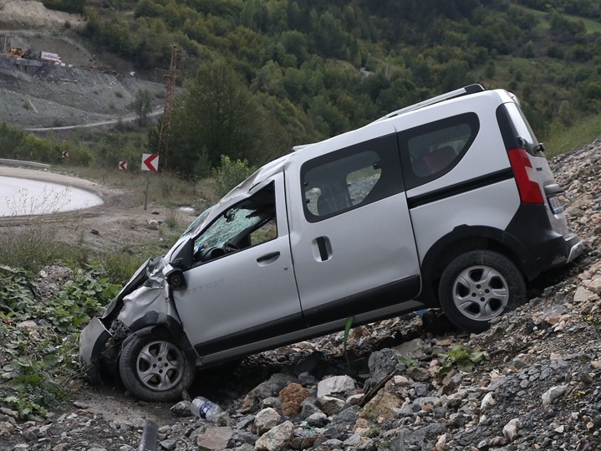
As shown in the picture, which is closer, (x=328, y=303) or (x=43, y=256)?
(x=328, y=303)

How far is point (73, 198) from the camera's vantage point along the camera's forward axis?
1204 inches

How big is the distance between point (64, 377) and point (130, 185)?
97.3 feet

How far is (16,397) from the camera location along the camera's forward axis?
7.86 metres

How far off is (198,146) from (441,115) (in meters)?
39.2

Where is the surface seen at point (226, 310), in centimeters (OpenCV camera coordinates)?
(-65, 75, 813)

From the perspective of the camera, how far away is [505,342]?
710 cm

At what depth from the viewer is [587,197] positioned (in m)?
11.8

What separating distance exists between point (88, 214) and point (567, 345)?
18.3 meters

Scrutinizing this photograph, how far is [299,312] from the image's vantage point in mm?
7952

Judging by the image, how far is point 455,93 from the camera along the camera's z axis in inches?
331

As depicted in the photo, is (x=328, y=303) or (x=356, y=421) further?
(x=328, y=303)

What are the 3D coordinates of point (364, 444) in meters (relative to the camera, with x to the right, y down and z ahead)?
(0.40, 1.40, 5.96)

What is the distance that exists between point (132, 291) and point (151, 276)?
299 mm

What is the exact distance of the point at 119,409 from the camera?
817 centimetres

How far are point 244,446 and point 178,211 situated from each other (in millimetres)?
20317

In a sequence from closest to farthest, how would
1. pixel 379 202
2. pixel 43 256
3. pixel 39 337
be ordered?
pixel 379 202, pixel 39 337, pixel 43 256

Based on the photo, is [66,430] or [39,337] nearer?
[66,430]

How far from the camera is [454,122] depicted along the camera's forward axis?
25.9 feet

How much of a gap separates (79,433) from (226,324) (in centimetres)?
161

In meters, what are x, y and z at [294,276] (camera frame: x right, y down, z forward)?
(-0.05, 0.44, 7.93)

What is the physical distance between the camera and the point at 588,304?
7.15 m

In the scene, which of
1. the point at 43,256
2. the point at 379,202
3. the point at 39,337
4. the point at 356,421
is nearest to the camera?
the point at 356,421
